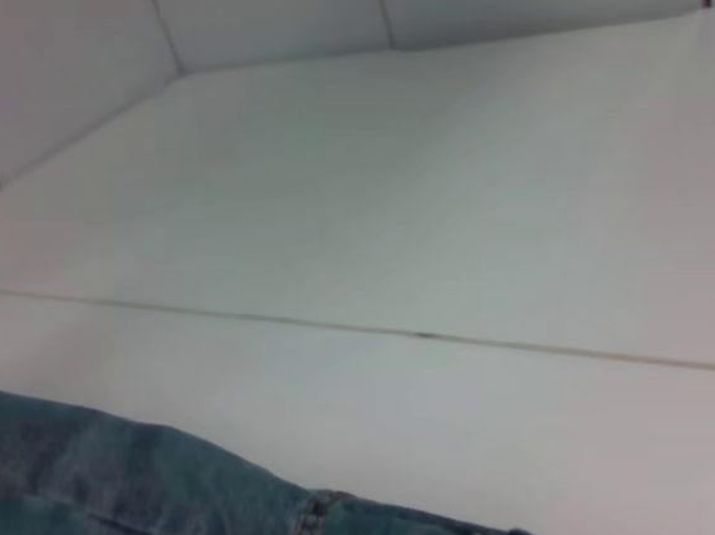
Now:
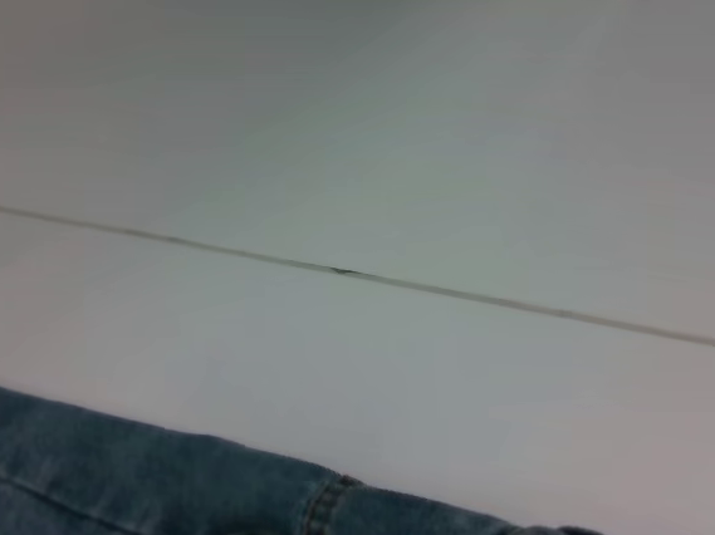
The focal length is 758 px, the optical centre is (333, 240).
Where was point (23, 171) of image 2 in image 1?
[153, 273]
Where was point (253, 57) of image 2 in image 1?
[337, 153]
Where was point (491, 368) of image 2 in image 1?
[557, 411]
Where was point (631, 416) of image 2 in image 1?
[681, 443]
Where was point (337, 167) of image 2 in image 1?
[415, 245]
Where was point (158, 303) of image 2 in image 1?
[272, 375]
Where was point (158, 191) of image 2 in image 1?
[265, 280]
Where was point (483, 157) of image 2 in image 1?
[545, 224]
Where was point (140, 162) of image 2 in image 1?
[248, 256]
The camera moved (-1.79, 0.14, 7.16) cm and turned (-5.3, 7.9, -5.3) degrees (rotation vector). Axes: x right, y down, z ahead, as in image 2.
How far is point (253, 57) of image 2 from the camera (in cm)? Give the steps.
Match in image 1: (337, 153)
Lens distortion: small
With the camera's turn undone = (337, 153) rotated by (5.3, -7.9, 5.3) degrees = (243, 76)
Disparity in y = 76 - 57 = 19 px
Pixels from centre = 76 - 240 = -164 px
Depth = (focal length × move down - pixels from centre × move ahead) / disparity = (758 × 0.14 - (-164) × 7.16) / 19 = (106.12 - (-1174.24)) / 19 = 1280.36 / 19 = 67.4 cm
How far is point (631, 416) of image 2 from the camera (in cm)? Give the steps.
Match in image 1: (681, 443)
Lens distortion: small
With the camera's turn undone = (681, 443) rotated by (5.3, -7.9, 5.3) degrees = (540, 386)
Disparity in x = 540 - 631 = -91 px
Pixels from centre = 540 - 333 = 207 px
Depth = (focal length × move right - pixels from centre × move ahead) / disparity = (758 × (-1.79) - 207 × 7.16) / (-91) = (-1356.82 - 1482.12) / (-91) = -2838.94 / (-91) = 31.2 cm
